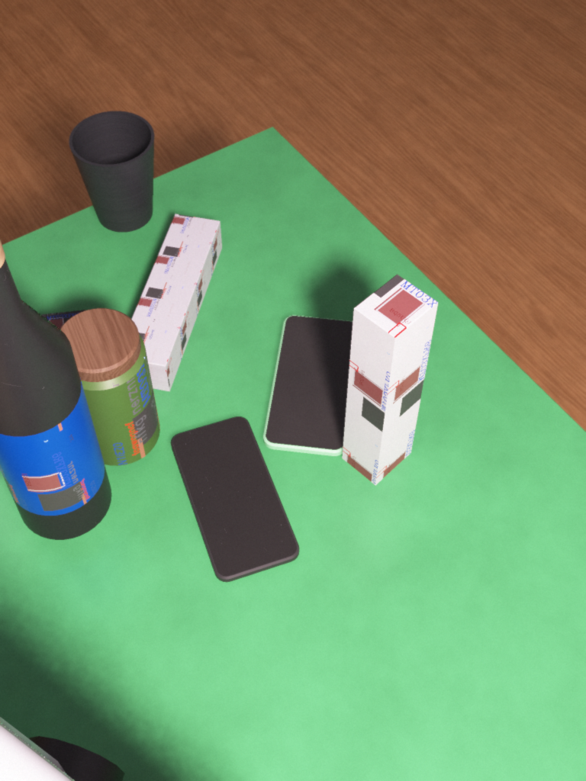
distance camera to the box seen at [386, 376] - 71.7 centimeters
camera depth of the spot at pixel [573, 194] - 237.4 centimeters
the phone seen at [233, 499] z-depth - 81.8 centimeters
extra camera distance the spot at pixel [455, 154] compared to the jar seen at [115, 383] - 170.1 centimeters
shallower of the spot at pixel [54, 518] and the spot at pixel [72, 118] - the spot at pixel [54, 518]
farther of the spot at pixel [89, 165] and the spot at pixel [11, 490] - the spot at pixel [89, 165]
